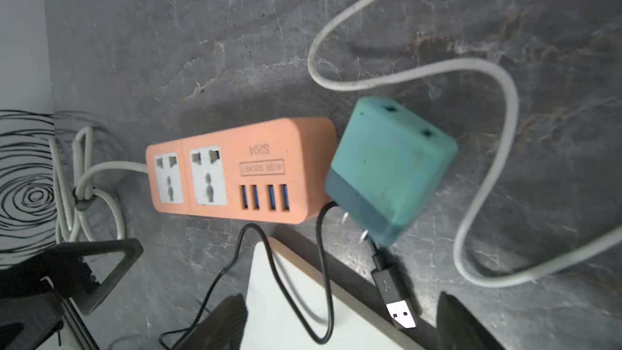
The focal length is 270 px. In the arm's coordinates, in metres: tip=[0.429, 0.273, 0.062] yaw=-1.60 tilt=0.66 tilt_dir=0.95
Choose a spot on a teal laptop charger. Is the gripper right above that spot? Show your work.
Teal laptop charger: pixel (389, 169)
Where the gripper would land: (396, 252)
Error right in the image ≈ 0.009 m (measured parallel to the ground, though from here the point appears left of the landing spot)
Error up in the image ≈ 0.045 m
Image right, in the arm's axes = (cos(yaw), sin(yaw)) = (cos(-1.60), sin(-1.60)) = (-0.029, -1.000)
Image up, in the arm's axes = (-sin(yaw), cos(yaw)) = (1.000, -0.029)
Move = error right * image right + error up * image up = 0.009 * (-0.029, -1.000) + 0.045 * (1.000, -0.029) = (0.045, -0.010) m
Target = tip + move = (0.429, 0.273) + (0.045, -0.010) = (0.474, 0.263) m
Length of the move = sqrt(0.045^2 + (-0.010)^2) = 0.046 m
Lined up (within 0.02 m)? 0.046 >= 0.02, so no
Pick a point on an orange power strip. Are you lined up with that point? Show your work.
Orange power strip: pixel (240, 169)
Where the gripper would land: (396, 252)
Error right in the image ≈ -0.079 m
Error up in the image ≈ 0.037 m
Image right, in the arm's axes = (cos(yaw), sin(yaw)) = (cos(-1.60), sin(-1.60)) = (-0.029, -1.000)
Image up, in the arm's axes = (-sin(yaw), cos(yaw)) = (1.000, -0.029)
Move = error right * image right + error up * image up = -0.079 * (-0.029, -1.000) + 0.037 * (1.000, -0.029) = (0.039, 0.078) m
Target = tip + move = (0.429, 0.273) + (0.039, 0.078) = (0.468, 0.351) m
Length of the move = sqrt(0.039^2 + 0.078^2) = 0.087 m
Lined up (within 0.02 m)? 0.087 >= 0.02, so no
